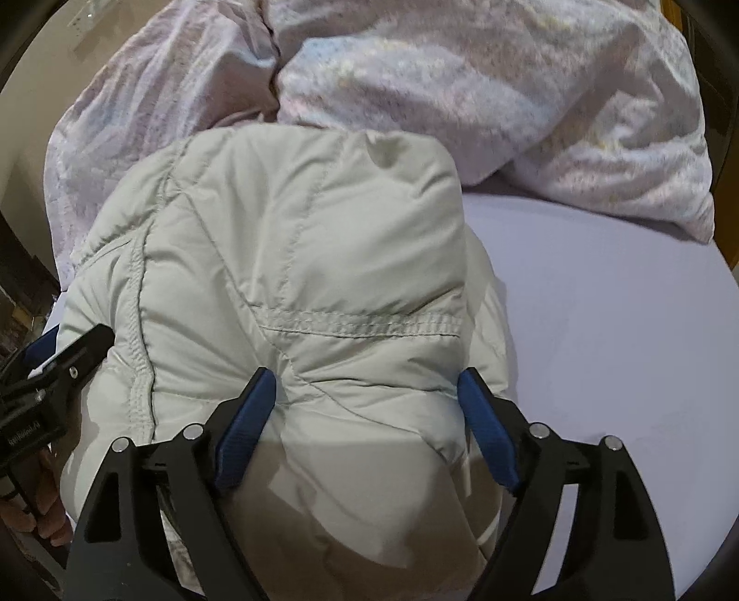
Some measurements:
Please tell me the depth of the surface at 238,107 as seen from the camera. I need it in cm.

Roughly 22.9 cm from the viewpoint.

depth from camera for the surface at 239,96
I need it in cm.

The surface at 239,96 sits about 21.8 cm away.

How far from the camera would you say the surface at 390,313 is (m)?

Roughly 0.104 m.

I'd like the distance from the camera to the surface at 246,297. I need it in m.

It's about 0.113 m away.

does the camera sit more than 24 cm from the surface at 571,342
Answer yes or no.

no

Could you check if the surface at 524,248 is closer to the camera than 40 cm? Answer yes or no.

yes

